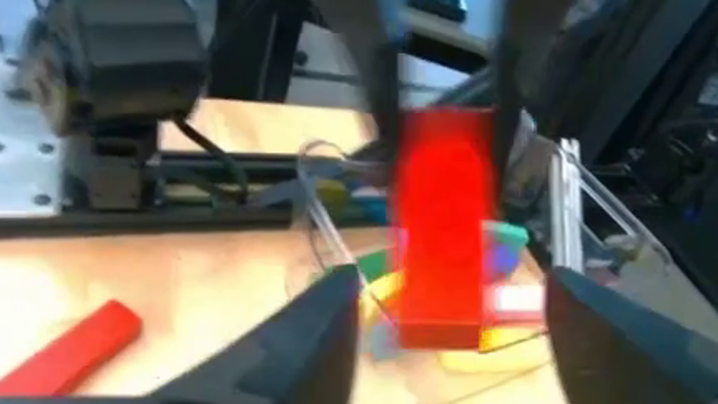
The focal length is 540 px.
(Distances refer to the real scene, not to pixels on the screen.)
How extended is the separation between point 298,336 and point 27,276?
34.0 cm

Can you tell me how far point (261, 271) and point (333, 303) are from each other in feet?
1.074

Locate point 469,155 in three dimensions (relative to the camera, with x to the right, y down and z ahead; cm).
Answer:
(3.2, -1.3, 15.1)

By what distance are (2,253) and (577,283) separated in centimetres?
37.5

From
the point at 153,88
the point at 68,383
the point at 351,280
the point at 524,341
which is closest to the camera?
the point at 351,280

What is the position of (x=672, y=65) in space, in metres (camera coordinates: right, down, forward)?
(1.186, -0.517, 1.937)

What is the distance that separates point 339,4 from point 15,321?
0.978ft

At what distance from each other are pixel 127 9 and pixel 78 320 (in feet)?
0.607

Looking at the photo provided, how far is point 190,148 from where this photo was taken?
0.475 m

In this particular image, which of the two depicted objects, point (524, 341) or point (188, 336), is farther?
point (524, 341)

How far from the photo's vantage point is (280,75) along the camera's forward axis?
1.288m

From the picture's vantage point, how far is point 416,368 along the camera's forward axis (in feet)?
1.244

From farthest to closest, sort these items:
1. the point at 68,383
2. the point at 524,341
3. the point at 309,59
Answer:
the point at 309,59, the point at 524,341, the point at 68,383

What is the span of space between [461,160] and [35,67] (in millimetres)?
291

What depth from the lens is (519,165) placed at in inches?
19.90

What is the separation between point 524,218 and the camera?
20.73 inches

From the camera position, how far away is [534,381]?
40.0 cm

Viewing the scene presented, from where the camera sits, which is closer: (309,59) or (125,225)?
(125,225)

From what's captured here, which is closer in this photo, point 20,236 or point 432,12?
point 20,236

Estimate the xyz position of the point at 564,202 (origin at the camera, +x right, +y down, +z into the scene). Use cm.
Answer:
(19.1, 0.0, 48.7)

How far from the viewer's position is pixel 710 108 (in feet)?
1.889

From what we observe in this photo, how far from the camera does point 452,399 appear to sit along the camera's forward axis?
36.7 centimetres

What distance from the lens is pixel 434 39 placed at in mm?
725
